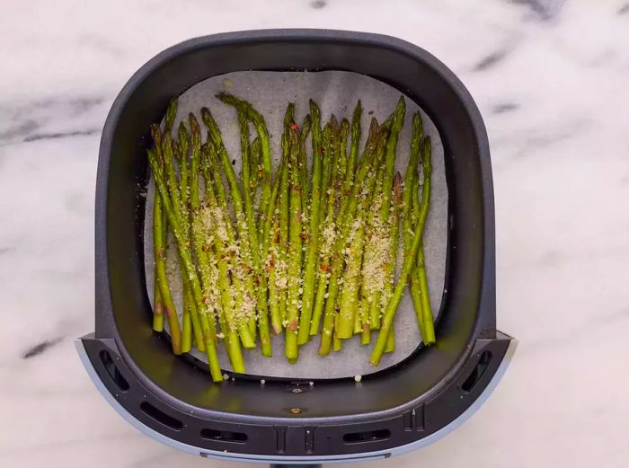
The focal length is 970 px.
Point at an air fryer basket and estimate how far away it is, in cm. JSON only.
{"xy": [296, 403], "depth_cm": 60.5}
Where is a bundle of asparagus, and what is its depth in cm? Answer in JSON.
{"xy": [287, 233], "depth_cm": 63.7}
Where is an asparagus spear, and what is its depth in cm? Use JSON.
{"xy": [201, 249], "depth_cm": 63.0}
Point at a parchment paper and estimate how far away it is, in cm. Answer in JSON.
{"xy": [338, 103], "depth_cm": 63.6}
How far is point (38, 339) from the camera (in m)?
0.641
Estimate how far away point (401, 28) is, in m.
0.636
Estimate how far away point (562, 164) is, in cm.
64.6
